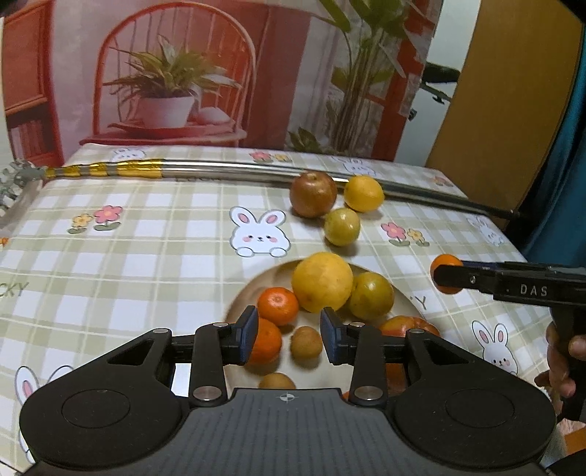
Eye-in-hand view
The yellow-green fruit at (342,222) or the small brown fruit at (312,194), which one is longer in real life?
(A) the yellow-green fruit (B) the small brown fruit
(B)
Relative to the yellow lemon at (363,192), where is the plate at (316,374) along the camera's left/right, up/down and forward/back axes?
(A) right by 8.5 cm; up by 18.7 cm; back by 17.2 cm (B) left by 8.5 cm; up by 18.7 cm; back by 17.2 cm (C) left by 8.5 cm; down by 18.7 cm; back by 17.2 cm (D) right by 8.5 cm; down by 18.7 cm; back by 17.2 cm
(C)
Toward the plate at (316,374) in the image: is the small brown fruit at (312,194) moved up or down?
(A) up (B) down
(B)
